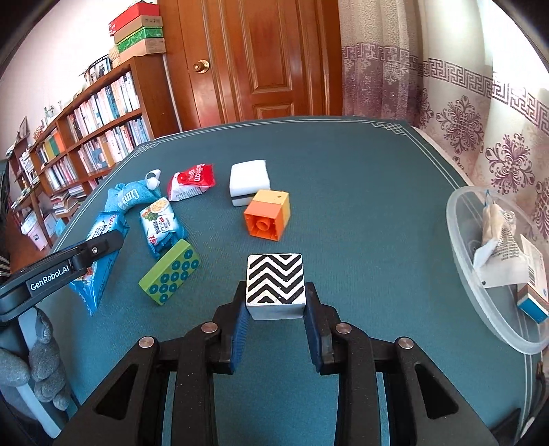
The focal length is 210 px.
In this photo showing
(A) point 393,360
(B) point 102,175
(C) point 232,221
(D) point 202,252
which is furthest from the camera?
(B) point 102,175

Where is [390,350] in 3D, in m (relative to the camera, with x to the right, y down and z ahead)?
(0.046, 0.047, 0.065)

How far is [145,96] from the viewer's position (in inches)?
25.56

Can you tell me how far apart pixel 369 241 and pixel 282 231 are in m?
0.088

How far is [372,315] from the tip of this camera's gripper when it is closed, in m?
0.081

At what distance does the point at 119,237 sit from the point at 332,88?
38.83 inches

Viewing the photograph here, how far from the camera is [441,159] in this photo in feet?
0.955

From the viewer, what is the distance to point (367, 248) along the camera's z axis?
7.33 inches

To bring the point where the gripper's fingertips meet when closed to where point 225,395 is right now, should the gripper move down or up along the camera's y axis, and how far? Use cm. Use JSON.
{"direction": "down", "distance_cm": 7.7}

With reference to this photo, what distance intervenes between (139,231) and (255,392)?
0.787 feet

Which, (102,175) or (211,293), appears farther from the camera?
(102,175)

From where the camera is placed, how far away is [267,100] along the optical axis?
842 mm

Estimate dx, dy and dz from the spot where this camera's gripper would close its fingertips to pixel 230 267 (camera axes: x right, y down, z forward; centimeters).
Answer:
(-4.3, -0.4, 6.1)

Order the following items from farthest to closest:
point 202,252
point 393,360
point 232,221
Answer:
point 232,221 → point 202,252 → point 393,360

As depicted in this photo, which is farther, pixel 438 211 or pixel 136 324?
pixel 438 211

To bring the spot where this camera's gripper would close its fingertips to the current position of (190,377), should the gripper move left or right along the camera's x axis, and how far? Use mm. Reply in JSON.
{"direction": "left", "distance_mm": 28}

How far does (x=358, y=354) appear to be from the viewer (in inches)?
2.41

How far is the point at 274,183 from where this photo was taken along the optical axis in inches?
10.88

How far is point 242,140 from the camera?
0.392 metres

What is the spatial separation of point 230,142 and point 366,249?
336 millimetres

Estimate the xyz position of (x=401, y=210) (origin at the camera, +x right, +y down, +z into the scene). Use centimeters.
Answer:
(14.8, -2.6, 21.5)

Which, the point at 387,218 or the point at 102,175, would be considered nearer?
the point at 387,218

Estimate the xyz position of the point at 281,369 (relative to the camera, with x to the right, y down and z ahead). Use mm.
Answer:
(4, 95, 125)

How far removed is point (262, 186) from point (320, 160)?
0.414ft

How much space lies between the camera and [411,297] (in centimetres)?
14.5

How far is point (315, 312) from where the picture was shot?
90mm

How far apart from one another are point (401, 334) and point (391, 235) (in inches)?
4.01
